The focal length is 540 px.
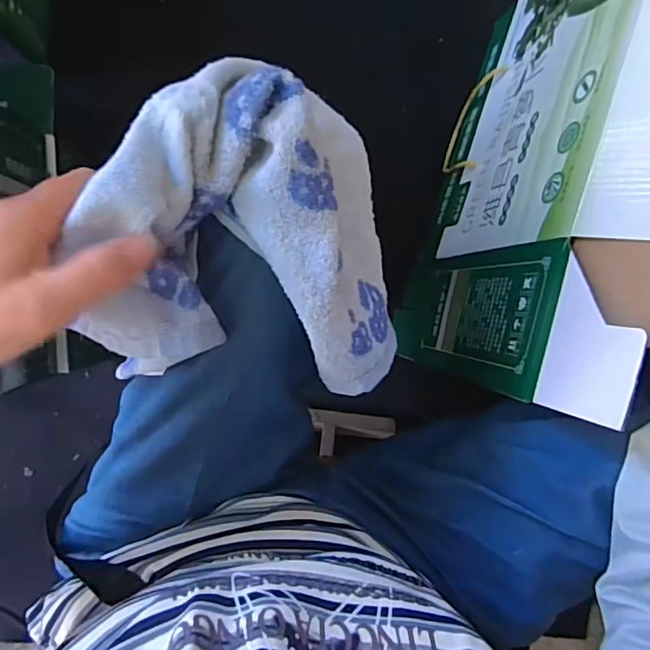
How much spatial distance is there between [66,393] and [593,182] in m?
0.695

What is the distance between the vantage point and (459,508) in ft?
1.463

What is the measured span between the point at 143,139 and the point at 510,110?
1.519 ft

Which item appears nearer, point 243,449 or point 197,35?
point 243,449

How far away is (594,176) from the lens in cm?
41.0

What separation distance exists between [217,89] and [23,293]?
14.5cm

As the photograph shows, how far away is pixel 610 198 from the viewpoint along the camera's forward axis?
1.294ft

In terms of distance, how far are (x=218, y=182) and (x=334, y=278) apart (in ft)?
0.278

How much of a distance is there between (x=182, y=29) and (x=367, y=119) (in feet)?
0.942

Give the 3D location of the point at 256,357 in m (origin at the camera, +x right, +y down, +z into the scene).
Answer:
(-0.046, 0.022, 0.360)

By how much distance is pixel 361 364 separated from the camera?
359mm

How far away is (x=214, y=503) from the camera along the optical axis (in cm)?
41.1

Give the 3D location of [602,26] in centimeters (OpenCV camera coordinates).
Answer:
(23.9, -25.8, 46.4)

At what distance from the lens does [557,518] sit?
1.301 feet

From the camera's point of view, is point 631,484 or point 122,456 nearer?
point 631,484

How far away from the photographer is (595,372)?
35.7cm

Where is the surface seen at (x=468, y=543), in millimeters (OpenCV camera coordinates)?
(116, 177, 435)

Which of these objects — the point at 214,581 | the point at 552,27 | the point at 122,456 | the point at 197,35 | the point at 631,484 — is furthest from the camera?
the point at 197,35

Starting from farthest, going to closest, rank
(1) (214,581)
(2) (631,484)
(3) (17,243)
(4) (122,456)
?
(4) (122,456)
(2) (631,484)
(1) (214,581)
(3) (17,243)

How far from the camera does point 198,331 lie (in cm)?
30.6

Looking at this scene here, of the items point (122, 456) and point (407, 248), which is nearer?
point (122, 456)

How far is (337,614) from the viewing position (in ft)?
0.953

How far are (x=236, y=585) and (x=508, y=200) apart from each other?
0.428 meters
